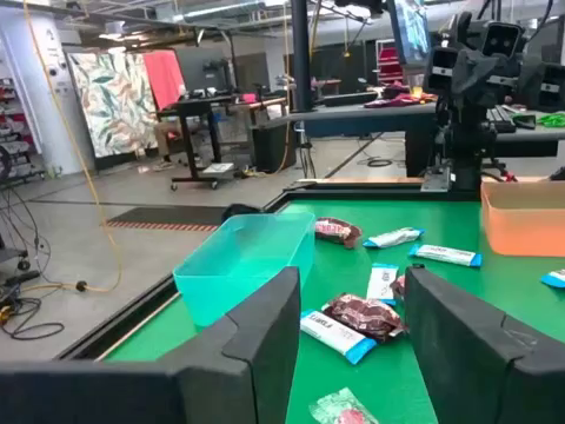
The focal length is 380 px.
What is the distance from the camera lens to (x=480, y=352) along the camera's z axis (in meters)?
0.06

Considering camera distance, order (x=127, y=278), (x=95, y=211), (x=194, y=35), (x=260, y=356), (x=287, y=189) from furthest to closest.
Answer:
(x=194, y=35)
(x=95, y=211)
(x=127, y=278)
(x=287, y=189)
(x=260, y=356)

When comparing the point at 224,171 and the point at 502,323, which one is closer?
the point at 502,323

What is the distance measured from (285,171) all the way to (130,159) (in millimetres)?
2601

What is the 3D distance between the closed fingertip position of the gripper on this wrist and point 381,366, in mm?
257

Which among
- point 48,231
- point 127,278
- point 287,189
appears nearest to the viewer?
point 287,189

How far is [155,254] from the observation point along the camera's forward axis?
2905 millimetres

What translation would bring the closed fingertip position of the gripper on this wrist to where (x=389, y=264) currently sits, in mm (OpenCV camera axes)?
(122, 50, 390)

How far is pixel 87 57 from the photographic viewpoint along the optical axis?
5473 millimetres

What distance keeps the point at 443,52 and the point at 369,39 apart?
14.782ft

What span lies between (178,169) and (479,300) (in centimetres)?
553.1

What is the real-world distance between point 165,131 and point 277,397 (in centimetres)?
592.0

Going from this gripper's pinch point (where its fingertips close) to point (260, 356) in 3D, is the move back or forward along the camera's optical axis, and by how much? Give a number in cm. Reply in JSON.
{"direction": "back", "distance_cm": 4.4}

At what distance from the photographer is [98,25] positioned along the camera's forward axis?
568.9 centimetres

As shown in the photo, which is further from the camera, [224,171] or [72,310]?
[224,171]

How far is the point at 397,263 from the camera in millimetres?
498

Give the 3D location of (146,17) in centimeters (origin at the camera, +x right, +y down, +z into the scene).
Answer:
(-190.8, -275.9, 558.8)

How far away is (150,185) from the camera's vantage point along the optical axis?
197.33 inches

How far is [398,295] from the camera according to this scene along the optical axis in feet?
1.36

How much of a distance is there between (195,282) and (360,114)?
80.4 centimetres

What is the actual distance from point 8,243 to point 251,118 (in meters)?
2.92

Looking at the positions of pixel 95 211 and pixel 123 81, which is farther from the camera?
pixel 123 81

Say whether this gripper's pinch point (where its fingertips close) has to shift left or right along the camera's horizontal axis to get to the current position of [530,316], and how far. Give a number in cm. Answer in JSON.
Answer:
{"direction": "right", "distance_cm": 22.7}

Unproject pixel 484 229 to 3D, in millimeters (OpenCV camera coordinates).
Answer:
(310, 26, 557)

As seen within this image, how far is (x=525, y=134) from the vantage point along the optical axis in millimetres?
885

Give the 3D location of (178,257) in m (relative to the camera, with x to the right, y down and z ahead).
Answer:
(-0.734, 0.324, 2.797)

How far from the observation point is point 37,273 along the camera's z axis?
2848 mm
